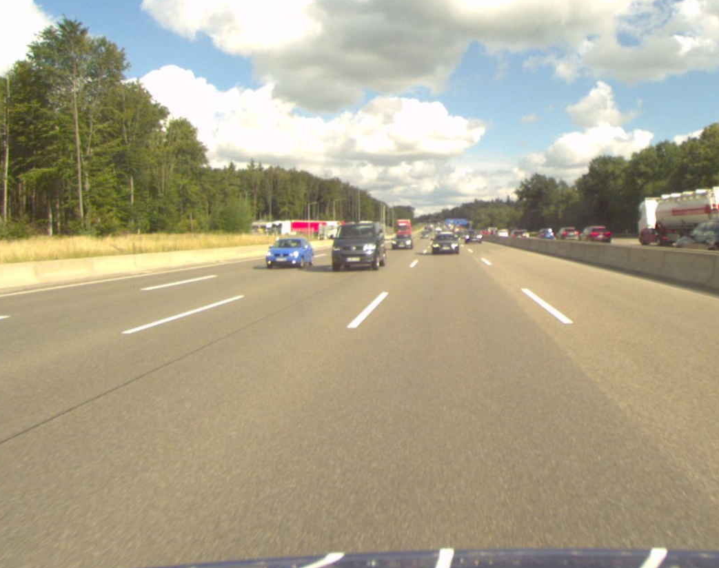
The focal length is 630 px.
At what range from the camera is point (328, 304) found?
49.6ft

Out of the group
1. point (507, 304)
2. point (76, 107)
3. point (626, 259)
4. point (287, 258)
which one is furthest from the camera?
point (76, 107)

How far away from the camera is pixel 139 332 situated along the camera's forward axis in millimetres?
12013

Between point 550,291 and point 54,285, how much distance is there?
17.4 meters

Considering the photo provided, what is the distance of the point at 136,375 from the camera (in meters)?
8.30

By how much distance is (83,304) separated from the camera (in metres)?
17.5

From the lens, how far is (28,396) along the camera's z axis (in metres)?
7.61

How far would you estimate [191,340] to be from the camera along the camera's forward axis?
10.8 metres

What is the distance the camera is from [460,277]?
68.1 ft

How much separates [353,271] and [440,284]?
8.33m

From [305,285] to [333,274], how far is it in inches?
202

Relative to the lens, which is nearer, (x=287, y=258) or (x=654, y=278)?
(x=654, y=278)

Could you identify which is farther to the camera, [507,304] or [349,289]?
[349,289]

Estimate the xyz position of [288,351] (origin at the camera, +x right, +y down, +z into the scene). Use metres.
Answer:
(-0.90, 0.93, 9.28)

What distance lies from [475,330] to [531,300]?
3.83 metres

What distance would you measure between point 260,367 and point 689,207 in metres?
39.1

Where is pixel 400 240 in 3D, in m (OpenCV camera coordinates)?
(4.19, -3.94, 55.90)

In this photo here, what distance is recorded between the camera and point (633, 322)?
33.3ft

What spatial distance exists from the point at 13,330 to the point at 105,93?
77.9 m

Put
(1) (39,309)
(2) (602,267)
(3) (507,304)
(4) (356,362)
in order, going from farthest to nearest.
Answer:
(2) (602,267) → (1) (39,309) → (3) (507,304) → (4) (356,362)

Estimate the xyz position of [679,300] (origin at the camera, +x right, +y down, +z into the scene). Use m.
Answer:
(6.91, 0.35, 12.57)

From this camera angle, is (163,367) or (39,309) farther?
(39,309)

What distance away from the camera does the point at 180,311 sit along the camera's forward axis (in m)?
15.0
